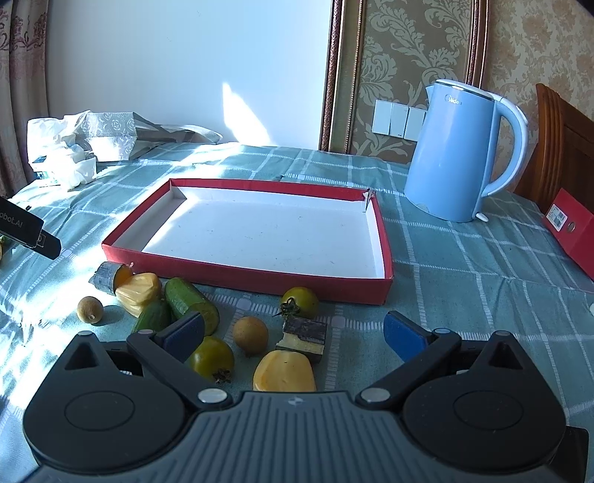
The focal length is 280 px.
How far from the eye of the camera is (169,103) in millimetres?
772

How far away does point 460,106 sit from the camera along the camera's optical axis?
335mm

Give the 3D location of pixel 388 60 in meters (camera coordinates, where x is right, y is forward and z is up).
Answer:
(0.232, 0.546, 0.465)

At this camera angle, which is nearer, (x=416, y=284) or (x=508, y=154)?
(x=416, y=284)

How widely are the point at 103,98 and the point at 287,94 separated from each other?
74.1 centimetres

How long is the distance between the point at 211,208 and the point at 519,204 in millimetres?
720

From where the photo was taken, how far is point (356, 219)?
15.27 inches

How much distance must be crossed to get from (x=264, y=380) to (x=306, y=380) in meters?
0.029

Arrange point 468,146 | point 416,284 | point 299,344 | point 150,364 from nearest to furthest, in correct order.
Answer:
point 150,364
point 299,344
point 416,284
point 468,146

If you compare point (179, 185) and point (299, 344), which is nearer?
point (299, 344)

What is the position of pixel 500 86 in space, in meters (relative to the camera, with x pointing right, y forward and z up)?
(0.596, 0.535, 0.469)

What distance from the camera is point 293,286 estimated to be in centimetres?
25.3

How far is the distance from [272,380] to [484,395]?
0.151 metres

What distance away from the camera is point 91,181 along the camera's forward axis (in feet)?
1.580

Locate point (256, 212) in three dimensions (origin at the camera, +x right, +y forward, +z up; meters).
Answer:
(-0.054, 0.387, 0.049)

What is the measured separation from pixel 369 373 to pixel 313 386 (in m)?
0.057

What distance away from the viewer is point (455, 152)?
37.7 cm

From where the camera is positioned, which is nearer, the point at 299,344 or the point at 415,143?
the point at 299,344

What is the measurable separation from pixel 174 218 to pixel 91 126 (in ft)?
1.524

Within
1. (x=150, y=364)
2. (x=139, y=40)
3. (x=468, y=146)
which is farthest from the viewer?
(x=139, y=40)

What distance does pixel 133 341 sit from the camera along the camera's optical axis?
76 mm

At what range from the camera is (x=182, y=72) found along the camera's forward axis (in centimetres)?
70.5

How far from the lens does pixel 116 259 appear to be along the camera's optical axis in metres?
0.267
